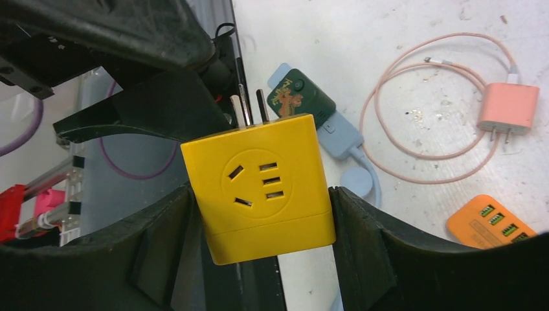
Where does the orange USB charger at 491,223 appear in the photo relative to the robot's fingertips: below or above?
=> below
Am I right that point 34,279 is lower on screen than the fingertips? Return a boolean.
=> true
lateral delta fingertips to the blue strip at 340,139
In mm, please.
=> right: 88
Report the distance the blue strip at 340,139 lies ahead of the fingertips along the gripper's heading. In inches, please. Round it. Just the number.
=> 6
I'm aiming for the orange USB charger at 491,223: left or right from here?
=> right
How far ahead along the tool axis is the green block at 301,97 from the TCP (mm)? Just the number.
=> 179
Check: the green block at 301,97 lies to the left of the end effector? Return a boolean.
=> false
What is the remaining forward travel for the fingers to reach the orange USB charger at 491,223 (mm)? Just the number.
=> 33
